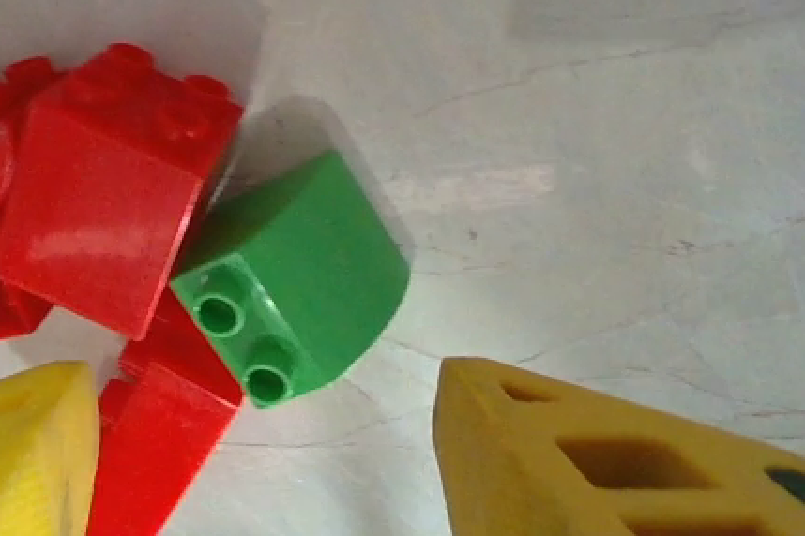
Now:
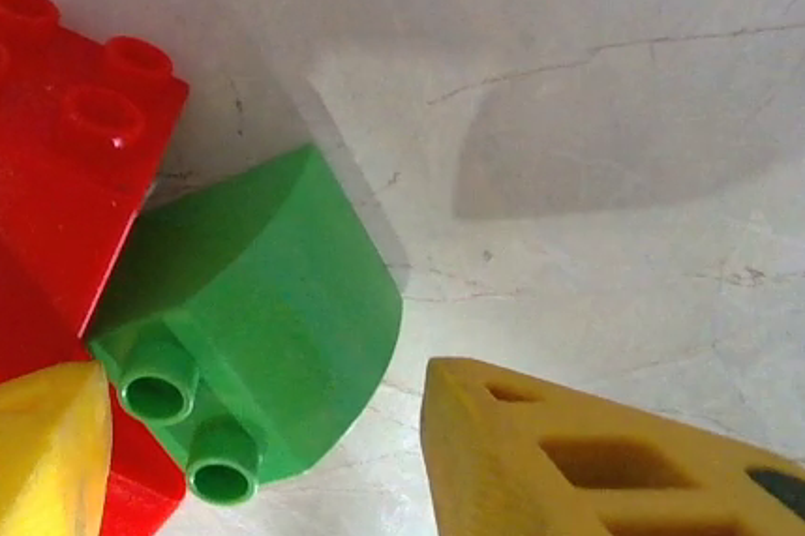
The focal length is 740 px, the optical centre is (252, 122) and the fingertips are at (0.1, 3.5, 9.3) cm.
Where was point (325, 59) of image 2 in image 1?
[339, 86]
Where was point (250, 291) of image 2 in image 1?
[284, 246]
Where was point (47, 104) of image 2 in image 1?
[147, 113]
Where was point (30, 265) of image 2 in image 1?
[138, 222]
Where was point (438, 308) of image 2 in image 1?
[438, 280]
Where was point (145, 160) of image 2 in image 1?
[210, 149]
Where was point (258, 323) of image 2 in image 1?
[292, 270]
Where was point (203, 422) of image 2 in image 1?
[251, 341]
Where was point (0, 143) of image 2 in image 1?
[119, 137]
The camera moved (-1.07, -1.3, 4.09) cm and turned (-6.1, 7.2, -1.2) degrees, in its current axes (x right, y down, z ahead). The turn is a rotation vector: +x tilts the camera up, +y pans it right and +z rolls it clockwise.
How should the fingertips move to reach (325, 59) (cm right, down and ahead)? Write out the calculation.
In image 1: (339, 86)
Lens distortion: small
With the camera's turn undone = (339, 86) rotated by (6.1, -7.2, 1.2) degrees = (248, 8)
Disparity in x = 248 − 325 = -77 px
Pixels from centre = 248 − 252 = -4 px
Depth = (focal length × move right − pixels from centre × move ahead) ÷ disparity = (740 × (-1.07) − (-4) × 4.09) ÷ (-77) = (-791.8 − (-16.36)) ÷ (-77) = -775.44 ÷ (-77) = 10.1 cm
Right of the camera = (x − centre x) × depth ÷ focal length = (325 − 252) × 10.1 ÷ 740 = 1.0 cm
Down from the camera = (y − centre y) × depth ÷ focal length = (59 − 122) × 10.1 ÷ 740 = -0.9 cm
From the fingertips = (right, down, depth) − fingertips = (1.0, -0.9, 10.1) − (0.1, 3.5, 9.3) = (0.9, -4.4, 0.8) cm
Would the fingertips close on that exact spot? no
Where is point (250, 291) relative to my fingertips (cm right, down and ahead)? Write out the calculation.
In image 1: (284, 246)
Lens distortion: small
With the camera's turn undone = (284, 246) rotated by (6.1, -7.2, 1.2) degrees = (189, 166)
Disparity in y = 166 − 291 = -125 px
Pixels from centre = 166 − 122 = 44 px
Depth = (focal length × move down − pixels from centre × move ahead) ÷ disparity = (740 × (-1.3) − 44 × 4.09) ÷ (-125) = (-962 − 179.96) ÷ (-125) = -1141.96 ÷ (-125) = 9.1 cm
Right of the camera = (x − centre x) × depth ÷ focal length = (250 − 252) × 9.1 ÷ 740 = 0.0 cm
Down from the camera = (y − centre y) × depth ÷ focal length = (291 − 122) × 9.1 ÷ 740 = 2.1 cm
From the fingertips = (right, down, depth) − fingertips = (0.0, 2.1, 9.1) − (0.1, 3.5, 9.3) = (-0.1, -1.4, -0.2) cm
Would the fingertips close on that exact spot? maybe
